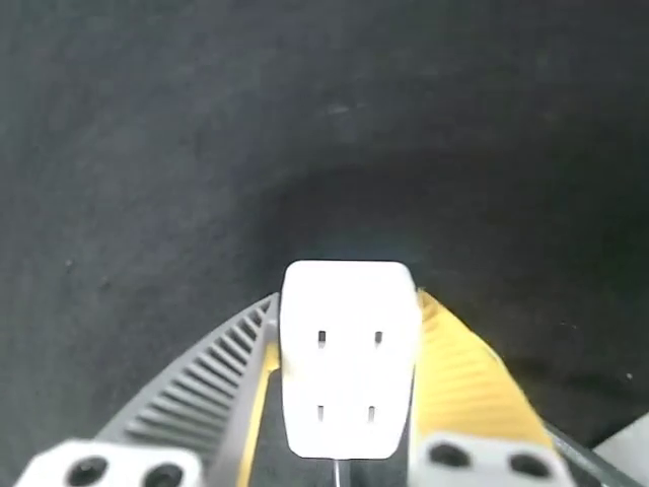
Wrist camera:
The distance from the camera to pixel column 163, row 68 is 9.6 cm.
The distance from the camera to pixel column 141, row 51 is 9.5 cm.
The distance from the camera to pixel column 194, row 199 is 10.5 cm.
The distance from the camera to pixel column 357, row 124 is 9.9 cm.
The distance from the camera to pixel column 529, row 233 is 10.8 cm.
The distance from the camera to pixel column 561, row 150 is 10.1 cm.
